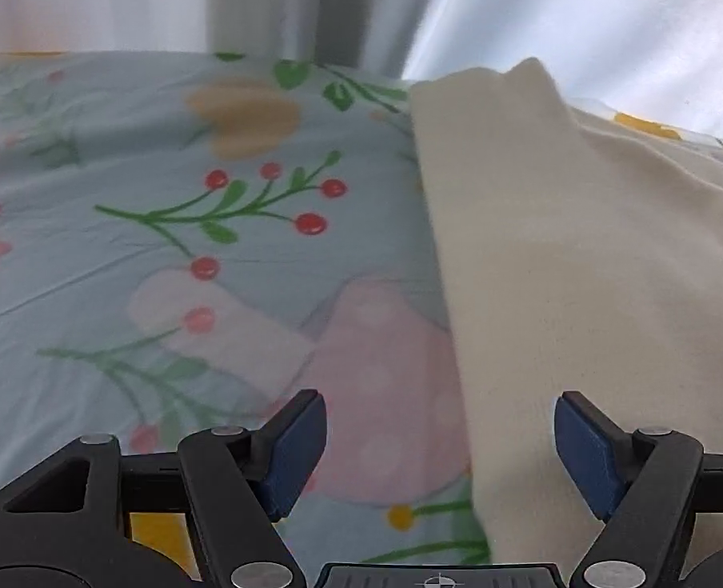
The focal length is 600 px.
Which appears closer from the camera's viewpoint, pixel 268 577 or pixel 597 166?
pixel 268 577

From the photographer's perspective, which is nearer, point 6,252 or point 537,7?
point 6,252

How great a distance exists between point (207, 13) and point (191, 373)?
0.753ft

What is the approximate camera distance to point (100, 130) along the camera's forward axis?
0.285 meters

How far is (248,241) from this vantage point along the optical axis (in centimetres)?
26.5

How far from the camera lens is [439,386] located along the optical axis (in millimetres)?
230

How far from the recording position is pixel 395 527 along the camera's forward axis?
0.199 metres

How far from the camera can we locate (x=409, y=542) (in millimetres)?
195

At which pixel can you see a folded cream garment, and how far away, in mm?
[636,275], 218 mm

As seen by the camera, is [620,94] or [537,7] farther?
[620,94]

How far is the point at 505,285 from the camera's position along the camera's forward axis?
0.693 feet

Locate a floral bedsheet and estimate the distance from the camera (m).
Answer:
[36, 243], 0.250 m

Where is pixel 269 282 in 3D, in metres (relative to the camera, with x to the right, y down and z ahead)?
(-0.039, -0.005, 0.254)

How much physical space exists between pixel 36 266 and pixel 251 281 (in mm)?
102

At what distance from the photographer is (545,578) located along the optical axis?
6.1 cm

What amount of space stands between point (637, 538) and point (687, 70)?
1.339 ft

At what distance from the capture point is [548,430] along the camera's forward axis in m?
0.171

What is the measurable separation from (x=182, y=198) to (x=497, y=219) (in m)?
0.146

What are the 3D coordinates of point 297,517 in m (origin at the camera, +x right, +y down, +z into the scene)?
(-0.024, 0.077, 0.199)
